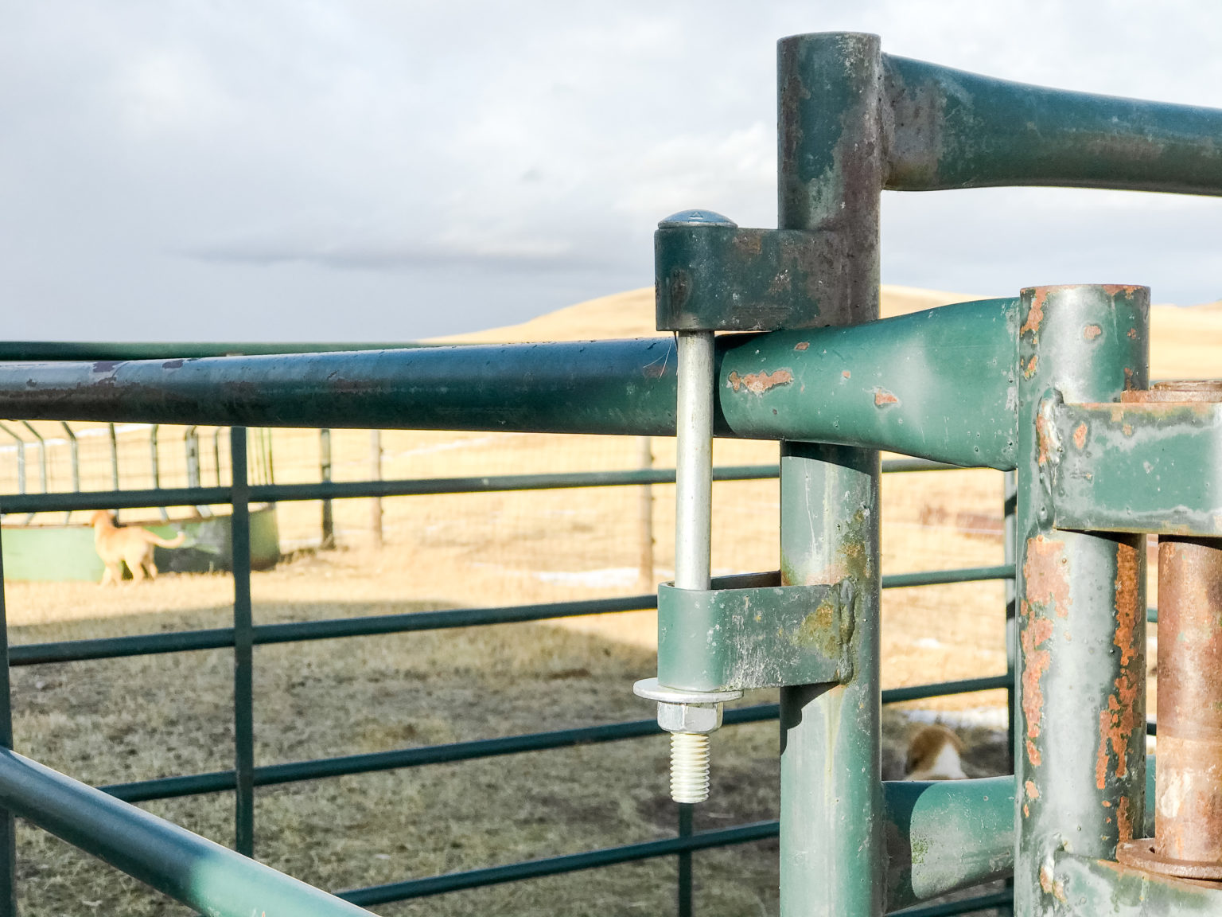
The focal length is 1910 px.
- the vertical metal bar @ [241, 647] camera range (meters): 4.52
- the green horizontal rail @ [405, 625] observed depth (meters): 4.78
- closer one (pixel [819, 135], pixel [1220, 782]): pixel [1220, 782]
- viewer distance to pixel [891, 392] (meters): 1.53
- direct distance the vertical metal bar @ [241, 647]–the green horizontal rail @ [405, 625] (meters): 0.45
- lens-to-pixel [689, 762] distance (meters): 1.69
